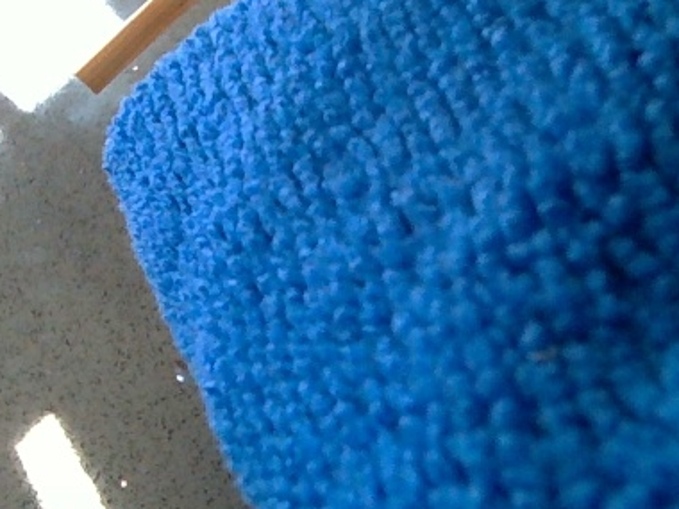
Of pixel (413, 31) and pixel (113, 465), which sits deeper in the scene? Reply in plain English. Depth comparison of pixel (413, 31) and pixel (113, 465): the farther is pixel (113, 465).
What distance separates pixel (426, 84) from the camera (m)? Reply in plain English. The depth of pixel (426, 84) is 0.070m.
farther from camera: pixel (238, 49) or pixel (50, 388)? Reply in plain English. For pixel (238, 49) versus pixel (50, 388), the deeper object is pixel (50, 388).
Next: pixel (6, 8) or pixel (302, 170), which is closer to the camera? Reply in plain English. Of the two, pixel (6, 8) and pixel (302, 170), the one nearest the camera is pixel (302, 170).
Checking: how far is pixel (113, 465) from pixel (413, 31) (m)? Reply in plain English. The actual distance between pixel (113, 465) and pixel (413, 31) is close to 0.366m.
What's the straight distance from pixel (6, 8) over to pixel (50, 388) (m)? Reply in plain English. Straight-line distance, pixel (6, 8) to pixel (50, 388): 0.418m.
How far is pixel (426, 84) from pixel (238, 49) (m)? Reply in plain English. A string stretched from pixel (426, 84) to pixel (238, 49) would measure 0.027m.
